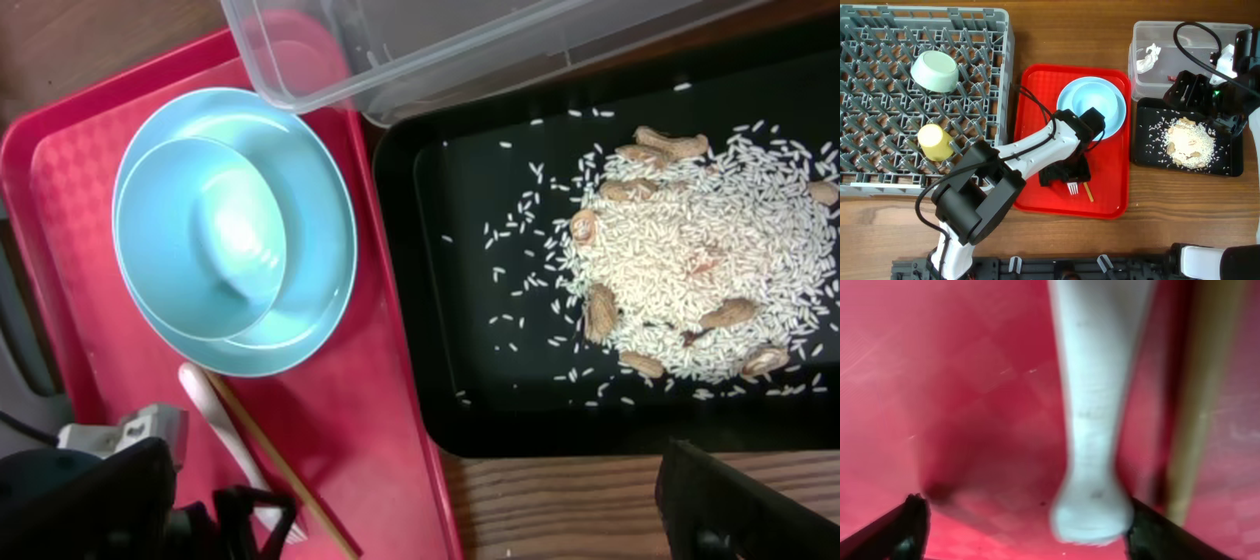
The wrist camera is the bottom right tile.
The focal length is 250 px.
- the white plastic fork seen at (1094, 427) lateral offset from jaws: Right 2 cm.
- the thin wooden chopsticks seen at (1200, 396) lateral offset from jaws: Right 5 cm.
- EE-frame vertical error the thin wooden chopsticks seen at (1200, 396): Up 5 cm.
